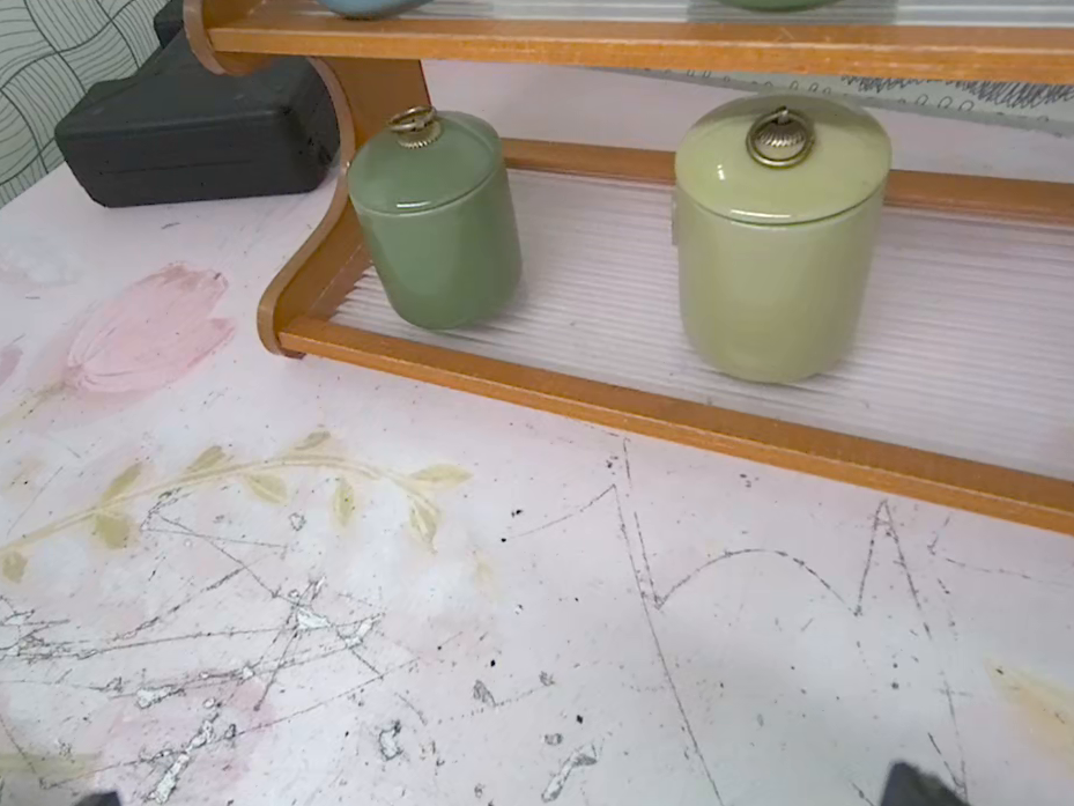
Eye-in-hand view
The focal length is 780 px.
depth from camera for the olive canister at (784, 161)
About 0.283 m
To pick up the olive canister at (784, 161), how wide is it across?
About 0.076 m
